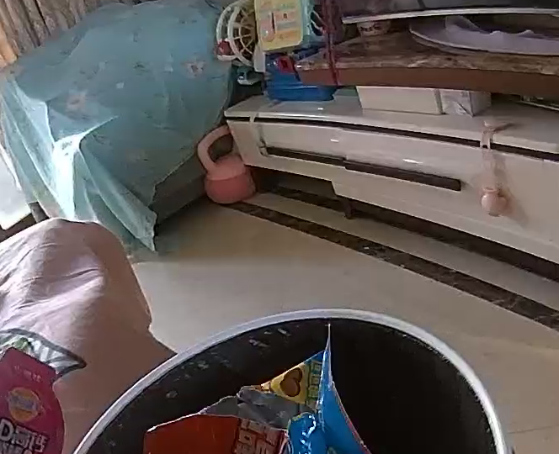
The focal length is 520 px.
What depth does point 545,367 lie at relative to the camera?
0.750 m

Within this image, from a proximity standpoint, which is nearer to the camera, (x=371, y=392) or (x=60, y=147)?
(x=371, y=392)

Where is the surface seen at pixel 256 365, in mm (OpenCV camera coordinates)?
(-12, 70, 256)

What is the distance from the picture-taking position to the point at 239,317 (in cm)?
117.1

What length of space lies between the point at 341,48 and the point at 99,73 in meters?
0.891

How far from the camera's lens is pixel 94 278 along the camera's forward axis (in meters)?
0.509

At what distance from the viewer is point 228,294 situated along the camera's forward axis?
127.6 centimetres

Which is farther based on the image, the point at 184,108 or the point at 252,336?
the point at 184,108

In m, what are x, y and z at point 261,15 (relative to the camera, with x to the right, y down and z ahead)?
(-0.050, -0.625, 1.427)

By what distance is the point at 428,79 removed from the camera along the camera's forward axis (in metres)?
0.947

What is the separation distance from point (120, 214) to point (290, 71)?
0.669 metres

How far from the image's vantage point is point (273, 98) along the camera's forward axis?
1528mm

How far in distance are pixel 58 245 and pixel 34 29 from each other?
2.032 m

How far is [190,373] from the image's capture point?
25.4cm

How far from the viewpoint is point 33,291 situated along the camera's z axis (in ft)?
1.572

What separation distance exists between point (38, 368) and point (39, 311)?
1.015 ft

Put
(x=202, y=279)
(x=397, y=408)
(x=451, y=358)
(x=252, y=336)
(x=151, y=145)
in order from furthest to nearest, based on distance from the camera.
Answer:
(x=151, y=145)
(x=202, y=279)
(x=252, y=336)
(x=397, y=408)
(x=451, y=358)

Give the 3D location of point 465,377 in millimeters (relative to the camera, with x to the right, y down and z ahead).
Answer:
(70, 54, 178)

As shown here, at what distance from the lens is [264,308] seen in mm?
1172

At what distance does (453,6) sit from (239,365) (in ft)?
3.381

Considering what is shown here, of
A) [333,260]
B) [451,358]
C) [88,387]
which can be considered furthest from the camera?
[333,260]

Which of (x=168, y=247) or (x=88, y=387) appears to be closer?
(x=88, y=387)

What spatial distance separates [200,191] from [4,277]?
4.063 feet
